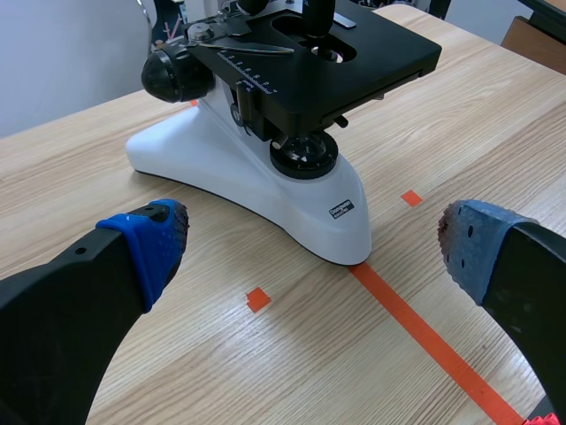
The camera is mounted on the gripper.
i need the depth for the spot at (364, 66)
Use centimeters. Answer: Approximately 23.4 centimeters
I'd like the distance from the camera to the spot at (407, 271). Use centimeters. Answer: Approximately 34.7 centimeters
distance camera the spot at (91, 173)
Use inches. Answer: Approximately 16.7 inches
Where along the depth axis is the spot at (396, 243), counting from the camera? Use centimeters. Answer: Approximately 36.8 centimeters
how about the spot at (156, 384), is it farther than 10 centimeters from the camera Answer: Yes
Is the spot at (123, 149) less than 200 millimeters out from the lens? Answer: No
